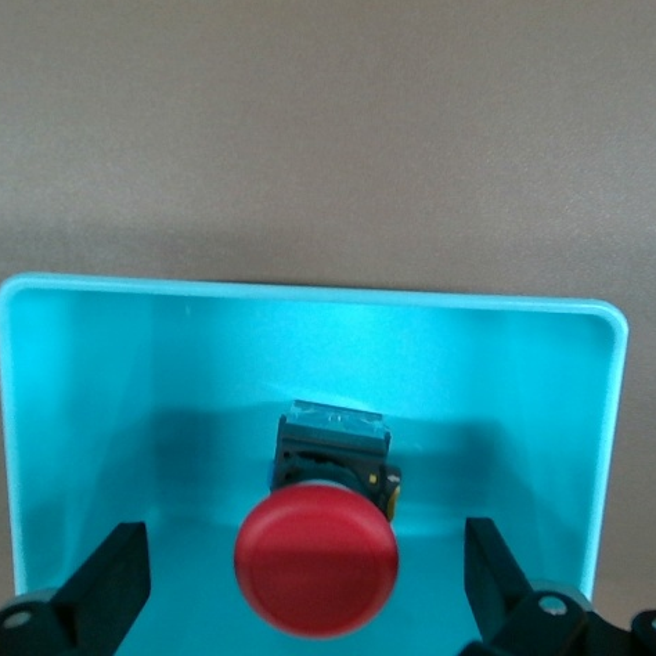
What distance is the cyan tray seen at (x=76, y=407) from the camera at? Tell me briefly.

Depth: 15.1 cm.

For the red button seen at (x=316, y=562), what's the left/right correction for the gripper? Tell me briefly.

About 0.4 cm to the right.

How far is the cyan tray seen at (x=76, y=407) laterally from where the fingertips are? Tell me briefly.

6.5 cm to the left, roughly.

